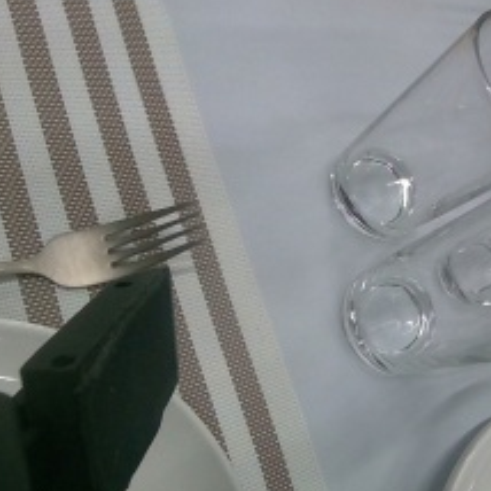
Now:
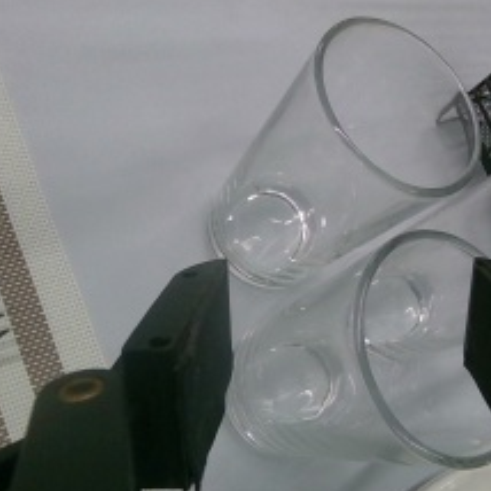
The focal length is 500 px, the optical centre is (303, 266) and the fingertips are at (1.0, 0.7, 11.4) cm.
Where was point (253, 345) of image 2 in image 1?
[363, 281]
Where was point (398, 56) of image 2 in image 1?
out of view
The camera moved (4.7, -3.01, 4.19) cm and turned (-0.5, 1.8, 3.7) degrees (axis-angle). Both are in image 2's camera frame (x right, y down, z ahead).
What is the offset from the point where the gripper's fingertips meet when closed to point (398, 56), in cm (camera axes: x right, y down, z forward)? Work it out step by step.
Match in image 1: out of view, so can't triangulate
Depth ~ 17.1 cm
Right of the camera = (x - centre x) * depth / focal length = (398 - 303) * 17.1 / 500 = 3.2 cm
Down from the camera = (y - centre y) * depth / focal length = (56 - 266) * 17.1 / 500 = -7.2 cm
From the fingertips = (right, down, depth) - fingertips = (3.2, -7.2, 17.1) - (1.0, 0.7, 11.4) = (2.2, -7.9, 5.7) cm
Would closing now pinch that exact spot? no
